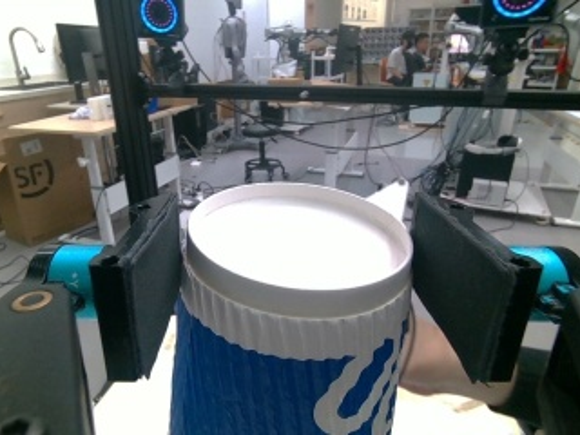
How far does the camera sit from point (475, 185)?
270.1 centimetres

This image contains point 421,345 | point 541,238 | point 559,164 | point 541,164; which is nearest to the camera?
point 421,345

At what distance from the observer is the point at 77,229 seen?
2468mm

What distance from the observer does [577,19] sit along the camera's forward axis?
2627mm

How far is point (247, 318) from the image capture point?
3.20 inches

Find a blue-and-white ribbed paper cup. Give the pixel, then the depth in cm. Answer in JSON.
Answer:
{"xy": [285, 363], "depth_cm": 8.2}

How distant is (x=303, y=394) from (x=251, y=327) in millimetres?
18

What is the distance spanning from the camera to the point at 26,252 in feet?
7.20

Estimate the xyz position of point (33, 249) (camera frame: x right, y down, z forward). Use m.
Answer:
(-1.541, 0.191, 2.244)

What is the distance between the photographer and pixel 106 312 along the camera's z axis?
0.07 meters

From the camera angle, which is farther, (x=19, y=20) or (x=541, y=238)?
(x=19, y=20)

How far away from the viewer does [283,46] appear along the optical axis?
4124 mm

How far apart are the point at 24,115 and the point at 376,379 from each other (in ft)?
10.05

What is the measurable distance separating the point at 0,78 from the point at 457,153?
11.146 ft

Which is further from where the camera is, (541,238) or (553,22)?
(541,238)

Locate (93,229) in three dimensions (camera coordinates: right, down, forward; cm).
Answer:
(-127.8, 7.7, 246.1)

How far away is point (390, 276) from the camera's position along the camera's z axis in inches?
3.40

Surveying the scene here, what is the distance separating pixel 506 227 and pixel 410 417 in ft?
7.74
